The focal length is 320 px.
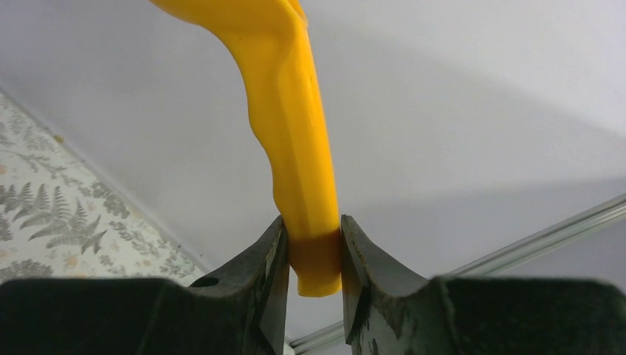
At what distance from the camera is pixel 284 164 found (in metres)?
0.11

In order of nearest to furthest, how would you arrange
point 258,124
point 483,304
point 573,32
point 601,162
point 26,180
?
point 483,304 → point 258,124 → point 26,180 → point 573,32 → point 601,162

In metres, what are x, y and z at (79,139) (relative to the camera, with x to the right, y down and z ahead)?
(-0.414, -0.073, 0.553)

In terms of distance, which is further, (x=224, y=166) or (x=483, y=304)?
(x=224, y=166)

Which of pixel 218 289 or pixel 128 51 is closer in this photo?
pixel 218 289

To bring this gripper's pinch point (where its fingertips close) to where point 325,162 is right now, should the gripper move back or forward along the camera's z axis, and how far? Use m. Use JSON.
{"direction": "back", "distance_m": 0.034}

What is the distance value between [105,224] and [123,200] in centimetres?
6.8

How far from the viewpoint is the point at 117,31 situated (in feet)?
1.54

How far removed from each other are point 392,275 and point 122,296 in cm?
6.0

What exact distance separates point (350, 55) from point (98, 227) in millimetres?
487

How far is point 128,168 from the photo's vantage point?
1.909ft

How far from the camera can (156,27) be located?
1.539ft

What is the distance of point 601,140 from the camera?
0.58 metres

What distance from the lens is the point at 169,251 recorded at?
24.25 inches

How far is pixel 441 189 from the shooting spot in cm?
62.0

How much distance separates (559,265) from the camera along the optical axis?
676 millimetres

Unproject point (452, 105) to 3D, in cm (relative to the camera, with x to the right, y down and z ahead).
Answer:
(23.3, -12.8, 54.0)

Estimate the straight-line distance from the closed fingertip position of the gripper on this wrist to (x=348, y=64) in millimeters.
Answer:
408

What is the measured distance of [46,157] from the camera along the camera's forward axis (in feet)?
1.64

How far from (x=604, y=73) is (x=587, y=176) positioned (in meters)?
0.20

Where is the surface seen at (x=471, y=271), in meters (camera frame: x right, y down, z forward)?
(0.345, 0.199, 0.704)

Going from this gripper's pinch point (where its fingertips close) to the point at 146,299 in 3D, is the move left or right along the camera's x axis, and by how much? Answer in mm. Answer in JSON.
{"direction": "left", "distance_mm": 17}

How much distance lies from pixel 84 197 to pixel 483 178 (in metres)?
0.71

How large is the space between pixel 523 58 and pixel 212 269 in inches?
27.76

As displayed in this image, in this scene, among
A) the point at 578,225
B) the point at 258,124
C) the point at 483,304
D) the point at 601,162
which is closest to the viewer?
the point at 483,304

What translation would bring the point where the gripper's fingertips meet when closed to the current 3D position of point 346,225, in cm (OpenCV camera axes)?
(1.3, -0.1, -2.7)
